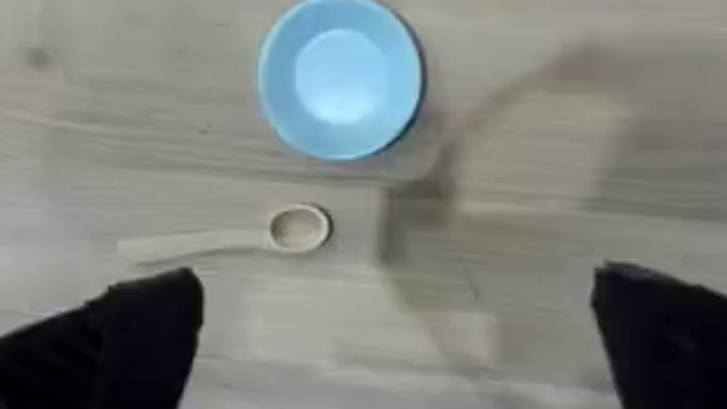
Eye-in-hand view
Please tell me the depth of the spoon at (x=229, y=240) as seen from the camera. Tell me briefly.

Roughly 17 in.

Say how far the spoon at (x=229, y=240) is from pixel (x=525, y=161). Tell me briefly.

My estimate is 6 in.

Determine whether pixel (x=530, y=318) is positioned at a distance of less than 21 in from the camera. Return a boolean.

true

distance camera pixel (x=530, y=109)
Tell me briefly.

Its depth is about 16 in.

